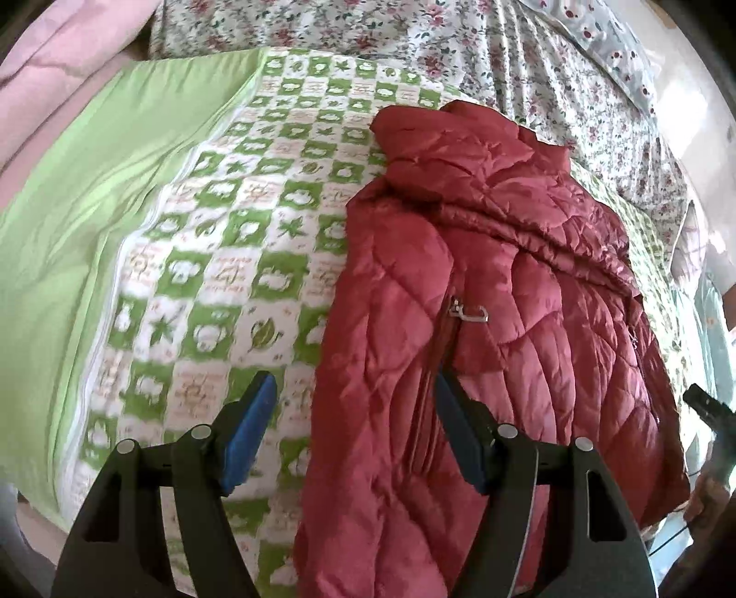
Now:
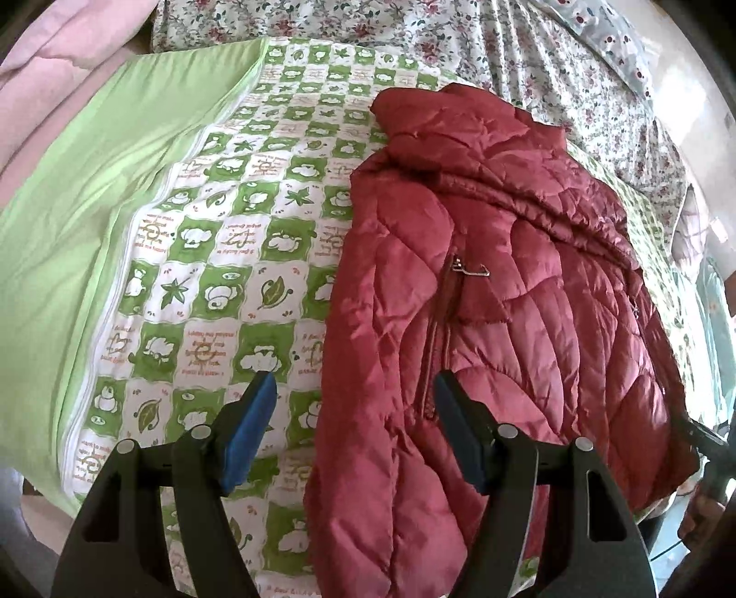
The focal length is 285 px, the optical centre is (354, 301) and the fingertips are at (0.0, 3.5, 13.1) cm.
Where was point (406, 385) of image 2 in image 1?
[395, 441]
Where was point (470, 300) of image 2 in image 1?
[466, 348]
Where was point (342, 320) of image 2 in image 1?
[333, 374]
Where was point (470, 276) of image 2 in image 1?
[468, 322]
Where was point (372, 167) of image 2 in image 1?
[370, 196]
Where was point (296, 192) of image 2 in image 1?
[289, 223]
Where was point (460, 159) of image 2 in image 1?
[462, 190]
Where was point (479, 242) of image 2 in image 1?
[478, 281]
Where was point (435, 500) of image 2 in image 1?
[418, 553]
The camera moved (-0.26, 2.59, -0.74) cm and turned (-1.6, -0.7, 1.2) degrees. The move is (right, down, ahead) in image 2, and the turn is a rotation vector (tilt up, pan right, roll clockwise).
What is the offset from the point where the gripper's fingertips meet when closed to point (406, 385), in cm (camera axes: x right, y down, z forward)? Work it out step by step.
In image 1: (395, 441)
Lens distortion: too large to triangulate
Depth by eye ≈ 14.9 cm
Right of the camera ≈ 2.8 cm
Down from the camera ≈ 4.6 cm
Offset = (right, down, depth) - fingertips = (2.8, 4.6, 14.9) - (0.0, 3.5, 13.1) = (2.8, 1.1, 1.8) cm
Would closing now pinch that exact spot? maybe
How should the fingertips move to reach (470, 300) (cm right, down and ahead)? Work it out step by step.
In image 1: (466, 348)
Lens distortion: small
Corrected for the turn = (466, 348) rotated by (1.6, 0.7, -1.2) degrees = (470, 338)
Disparity in y = 338 - 300 = 38 px
Pixels from centre = 338 - 301 = 37 px
Depth = (focal length × move down - pixels from centre × move ahead) / disparity = (285 × 2.59 - 37 × (-0.74)) / 38 = (738.15 - (-27.38)) / 38 = 765.53 / 38 = 20.1 cm
Right of the camera ≈ 8.7 cm
Down from the camera ≈ -0.1 cm
Offset = (right, down, depth) - fingertips = (8.7, -0.1, 20.1) - (0.0, 3.5, 13.1) = (8.7, -3.6, 7.0) cm
Would closing now pinch that exact spot? no
